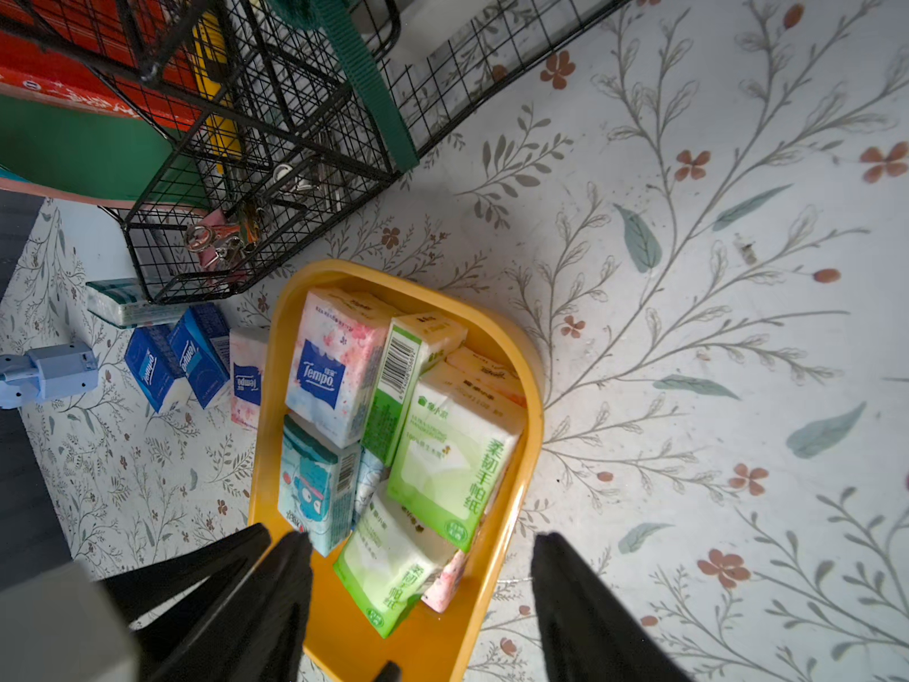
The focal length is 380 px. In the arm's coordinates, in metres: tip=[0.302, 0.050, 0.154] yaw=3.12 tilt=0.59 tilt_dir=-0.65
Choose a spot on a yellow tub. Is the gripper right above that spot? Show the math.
Yellow tub: pixel (429, 645)
Spot straight below the gripper: (526, 427)
Gap right in the picture ≈ -0.066 m
Gap up in the picture ≈ -0.163 m
Picture right, in the arm's axes = (cos(yaw), sin(yaw)) = (cos(3.12), sin(3.12)) = (-1.000, 0.022)
Picture up, in the arm's axes = (-sin(yaw), cos(yaw)) = (-0.022, -1.000)
Move = gap right · picture right + gap up · picture up = -0.066 · (-1.000, 0.022) + (-0.163) · (-0.022, -1.000) = (0.070, 0.162) m
Target = tip + move = (0.302, 0.050) + (0.070, 0.162) = (0.372, 0.212) m
Length of the move = √(0.070² + 0.162²) = 0.176 m
Lined up (within 0.02 m)? 0.176 ≥ 0.02, so no
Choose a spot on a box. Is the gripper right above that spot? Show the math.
Box: pixel (201, 335)
Spot straight below the gripper: (526, 427)
Gap right in the picture ≈ -0.296 m
Gap up in the picture ≈ 0.017 m
Picture right, in the arm's axes = (cos(yaw), sin(yaw)) = (cos(3.12), sin(3.12)) = (-1.000, 0.022)
Picture up, in the arm's axes = (-sin(yaw), cos(yaw)) = (-0.022, -1.000)
Move = gap right · picture right + gap up · picture up = -0.296 · (-1.000, 0.022) + 0.017 · (-0.022, -1.000) = (0.296, -0.024) m
Target = tip + move = (0.302, 0.050) + (0.296, -0.024) = (0.598, 0.026) m
Length of the move = √(0.296² + (-0.024)²) = 0.297 m
Lined up (within 0.02 m)? 0.297 ≥ 0.02, so no
